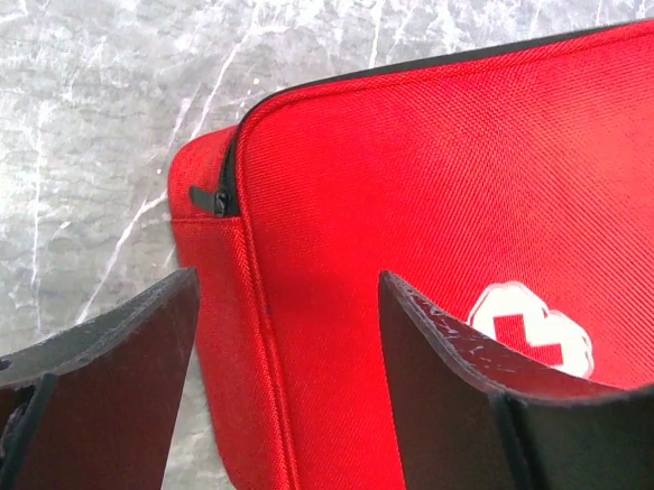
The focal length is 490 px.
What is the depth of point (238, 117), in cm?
33.1
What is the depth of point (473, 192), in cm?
23.4
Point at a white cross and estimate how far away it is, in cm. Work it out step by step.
Position in the image: (531, 327)
Edge pixels: (479, 297), (592, 351)
Span in pixels = sqrt((592 - 479)^2 + (351 - 297)^2) = 125 px
True span: about 6.5 cm
Distance from the camera = focal length * true span / span in pixels = 490 * 6.5 / 125 = 25.5 cm
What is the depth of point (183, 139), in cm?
30.9
